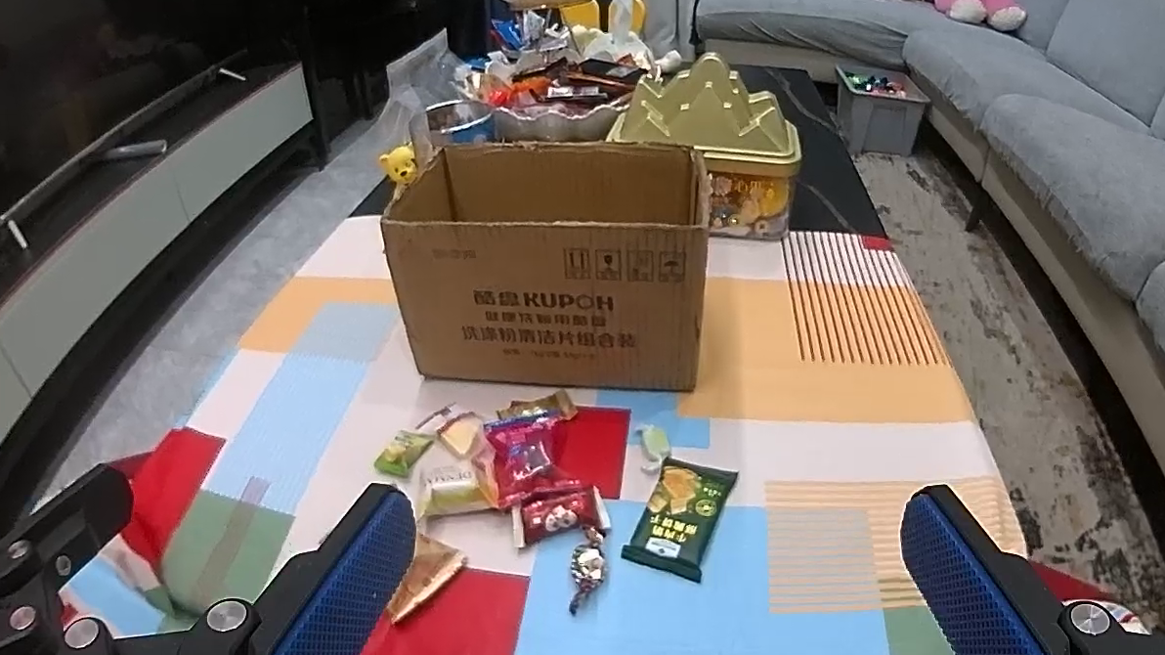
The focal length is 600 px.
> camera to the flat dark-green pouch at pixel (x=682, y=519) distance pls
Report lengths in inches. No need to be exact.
15
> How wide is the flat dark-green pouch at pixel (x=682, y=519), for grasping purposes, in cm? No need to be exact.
5
